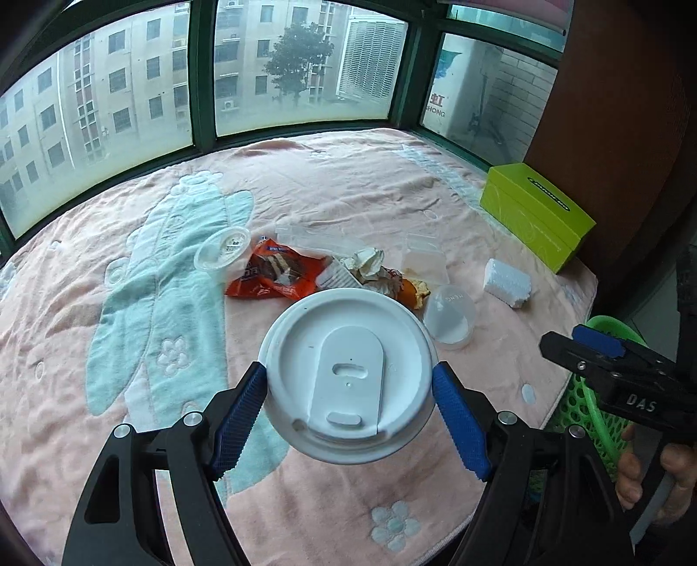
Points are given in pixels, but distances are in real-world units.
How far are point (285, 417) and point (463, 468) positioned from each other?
0.167m

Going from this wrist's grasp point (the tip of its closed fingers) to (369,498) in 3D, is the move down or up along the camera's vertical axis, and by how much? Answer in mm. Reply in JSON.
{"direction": "down", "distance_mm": 114}

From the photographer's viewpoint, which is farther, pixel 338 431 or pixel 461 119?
pixel 461 119

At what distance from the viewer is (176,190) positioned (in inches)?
14.88

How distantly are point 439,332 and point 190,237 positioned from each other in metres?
0.326

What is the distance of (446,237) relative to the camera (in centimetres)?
37.0

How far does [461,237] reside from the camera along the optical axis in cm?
37.7

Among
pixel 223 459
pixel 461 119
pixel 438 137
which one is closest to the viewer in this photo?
pixel 223 459

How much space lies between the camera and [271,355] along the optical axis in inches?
4.61

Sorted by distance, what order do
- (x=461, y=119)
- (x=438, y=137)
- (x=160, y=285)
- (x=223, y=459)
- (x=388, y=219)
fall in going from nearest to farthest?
(x=223, y=459) → (x=160, y=285) → (x=388, y=219) → (x=438, y=137) → (x=461, y=119)

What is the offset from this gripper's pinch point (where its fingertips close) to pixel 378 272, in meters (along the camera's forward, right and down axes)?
(0.096, 0.027, -0.055)

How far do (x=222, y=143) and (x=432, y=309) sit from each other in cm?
57.8

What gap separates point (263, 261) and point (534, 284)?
1.220 feet

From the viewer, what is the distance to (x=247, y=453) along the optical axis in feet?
0.551

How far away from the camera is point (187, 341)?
218mm

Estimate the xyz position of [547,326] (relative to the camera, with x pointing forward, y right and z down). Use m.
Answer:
(0.282, 0.265, 0.040)

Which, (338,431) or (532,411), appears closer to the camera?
(338,431)

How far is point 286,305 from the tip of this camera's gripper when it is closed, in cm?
14.4

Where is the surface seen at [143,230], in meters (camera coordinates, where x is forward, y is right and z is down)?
(0.307, -0.306, -0.099)

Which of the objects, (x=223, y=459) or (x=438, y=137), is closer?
(x=223, y=459)

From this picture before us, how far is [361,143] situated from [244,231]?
0.472 meters

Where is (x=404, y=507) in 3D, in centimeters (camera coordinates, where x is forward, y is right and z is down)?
(15.3, 4.3, 15.9)

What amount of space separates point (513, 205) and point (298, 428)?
47.9 cm

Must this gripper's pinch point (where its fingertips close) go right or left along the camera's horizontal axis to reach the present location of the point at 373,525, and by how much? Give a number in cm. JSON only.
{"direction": "right", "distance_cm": 1.9}

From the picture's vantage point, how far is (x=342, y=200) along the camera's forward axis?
0.394 metres

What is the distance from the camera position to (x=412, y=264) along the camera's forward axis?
1.040 feet

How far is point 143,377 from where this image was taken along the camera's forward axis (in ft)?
0.613
